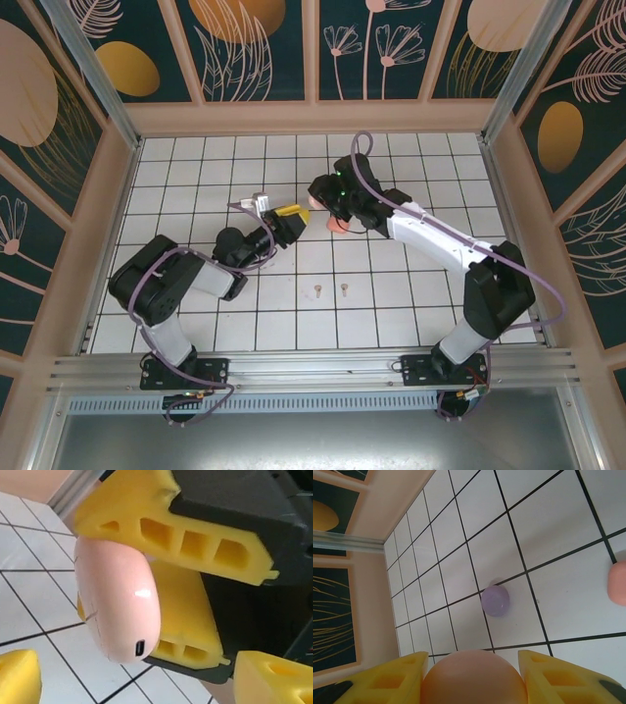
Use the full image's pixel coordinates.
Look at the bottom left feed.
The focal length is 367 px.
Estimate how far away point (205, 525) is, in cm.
10.4
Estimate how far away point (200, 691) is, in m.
0.60
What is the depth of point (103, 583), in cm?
11.3
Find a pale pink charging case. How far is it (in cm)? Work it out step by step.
Pixel: (115, 599)
Opposite edges: (108, 541), (130, 663)
Apparent span = √((130 − 108)² + (663 − 541)²) = 124 px
Physical span ≈ 4.0 cm
Depth = focal length × physical span ÷ apparent span = 367 × 4.0 ÷ 124 = 11.8 cm
